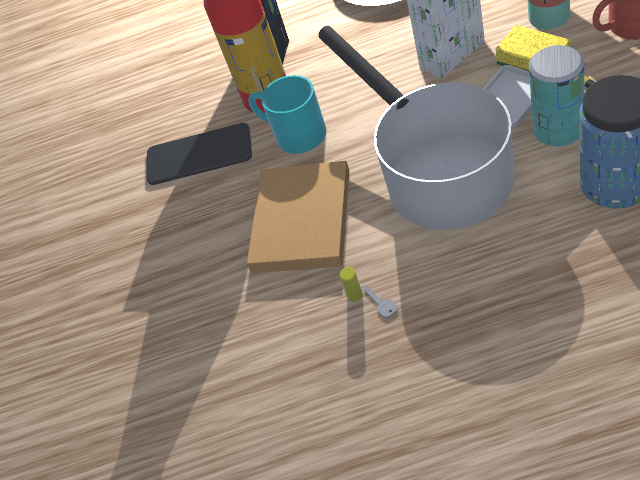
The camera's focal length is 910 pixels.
Prompt: The point at column 6, row 409 — depth?
(A) 1134 mm
(B) 1696 mm
Response: A

Prompt: At what distance from the camera does the pot at column 438, row 146 appear?
(A) 1234 mm
(B) 440 mm
(C) 737 mm
(D) 2066 mm
Response: A

Prompt: The phone at column 199, row 153 vs the point at column 359, row 298: is the first one farther from the camera?
(A) No
(B) Yes
Response: B

Prompt: Guess how far the box at column 299, row 218 is from the lens.
(A) 1187 mm
(B) 1677 mm
Response: A

